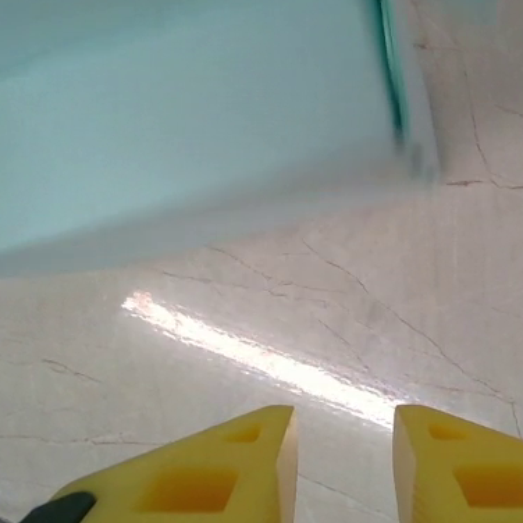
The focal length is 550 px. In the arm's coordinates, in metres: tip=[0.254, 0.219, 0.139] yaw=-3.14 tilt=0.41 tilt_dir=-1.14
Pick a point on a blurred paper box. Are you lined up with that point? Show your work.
Blurred paper box: at (148, 157)
Spot straight below the gripper: (399, 287)
Error right in the picture ≈ -0.047 m
Error up in the picture ≈ 0.048 m
Picture right, in the arm's axes = (cos(yaw), sin(yaw)) = (cos(-3.14), sin(-3.14)) = (-1.000, -0.002)
Picture up, in the arm's axes = (-sin(yaw), cos(yaw)) = (0.002, -1.000)
Move = error right * picture right + error up * picture up = -0.047 * (-1.000, -0.002) + 0.048 * (0.002, -1.000) = (0.047, -0.048) m
New position = tip + move = (0.254, 0.219) + (0.047, -0.048) = (0.301, 0.171) m
Length of the move = sqrt(0.047^2 + (-0.048)^2) = 0.067 m
Lined up (within 0.02 m)? 0.067 >= 0.02, so no
